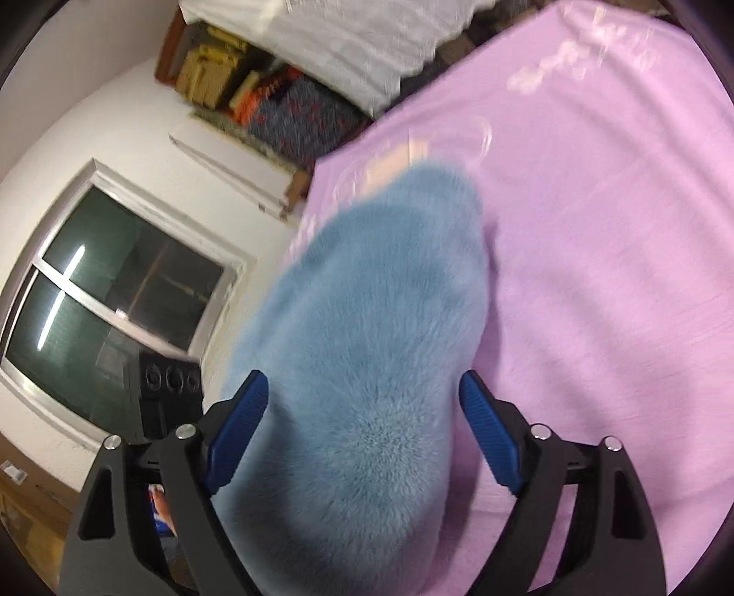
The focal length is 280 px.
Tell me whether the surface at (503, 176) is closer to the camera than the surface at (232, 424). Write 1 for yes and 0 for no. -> 0
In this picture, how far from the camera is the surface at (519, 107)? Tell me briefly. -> It's about 21.1 centimetres away.
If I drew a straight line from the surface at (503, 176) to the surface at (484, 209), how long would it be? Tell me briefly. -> That's roughly 3.7 centimetres.
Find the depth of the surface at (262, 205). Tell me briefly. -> Its depth is about 143.2 centimetres.
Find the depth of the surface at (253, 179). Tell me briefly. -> 136.0 centimetres.
